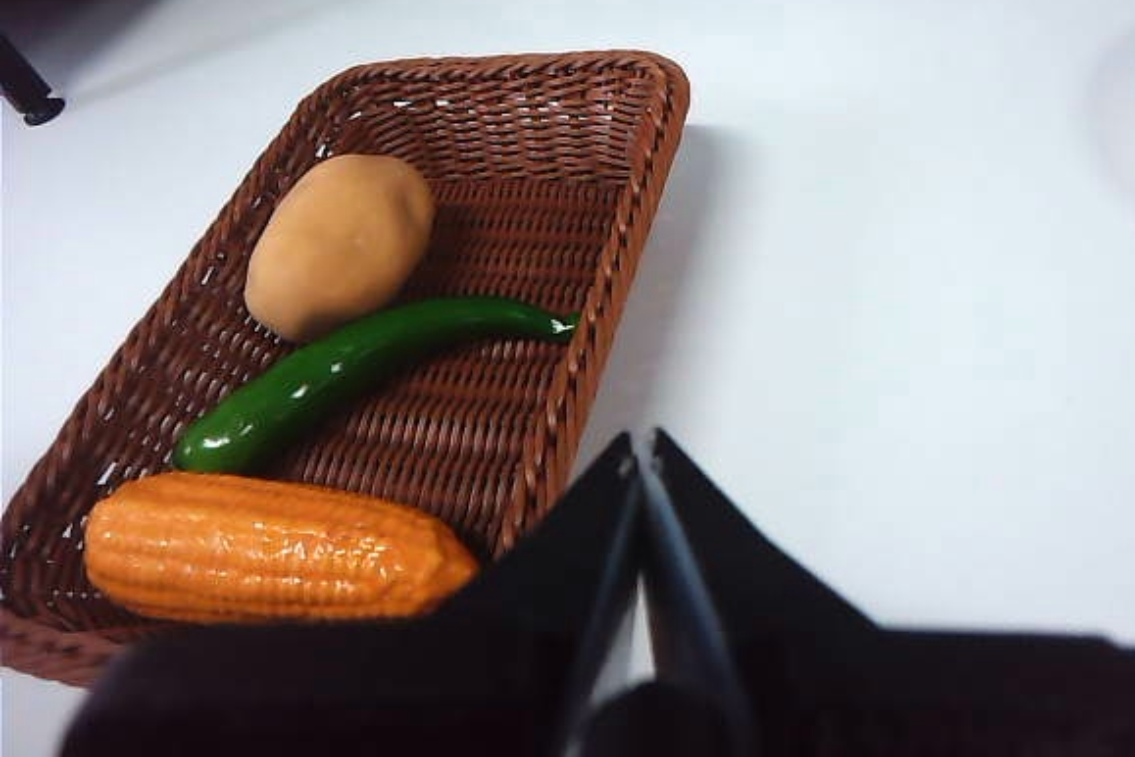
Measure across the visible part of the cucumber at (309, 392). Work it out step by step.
Physical span ≈ 14.0 cm
Edges: (175, 448), (526, 303)
Apparent span = √((526 − 175)² + (448 − 303)²) = 380 px
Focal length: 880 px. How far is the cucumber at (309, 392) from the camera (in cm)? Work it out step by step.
Depth = focal length × physical span / apparent span = 880 × 14.0 / 380 = 32.4 cm
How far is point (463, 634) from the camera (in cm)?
5.7
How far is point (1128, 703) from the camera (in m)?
0.053
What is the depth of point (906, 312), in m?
0.356
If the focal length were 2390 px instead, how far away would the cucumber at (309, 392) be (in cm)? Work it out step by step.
Depth = focal length × physical span / apparent span = 2390 × 14.0 / 380 = 88.1 cm
